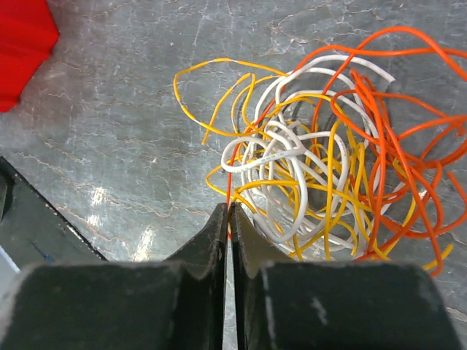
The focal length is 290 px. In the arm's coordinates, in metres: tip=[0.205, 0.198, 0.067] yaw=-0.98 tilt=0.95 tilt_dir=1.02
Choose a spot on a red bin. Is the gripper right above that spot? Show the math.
Red bin: at (28, 29)
Going straight down, the gripper lands at: (262, 199)
Gap right in the picture: about -0.231 m
Gap up in the picture: about 0.153 m
Picture right, in the arm's axes = (cos(yaw), sin(yaw)) = (cos(-0.98), sin(-0.98)) = (0.557, -0.830)
Picture up, in the arm's axes = (-sin(yaw), cos(yaw)) = (0.830, 0.557)
Move = gap right * picture right + gap up * picture up = -0.231 * (0.557, -0.830) + 0.153 * (0.830, 0.557) = (-0.002, 0.277) m
Target = tip + move = (0.205, 0.198) + (-0.002, 0.277) = (0.203, 0.475) m
Distance to move = sqrt((-0.002)^2 + 0.277^2) = 0.277 m
Lined up (within 0.02 m)? 0.277 >= 0.02, so no
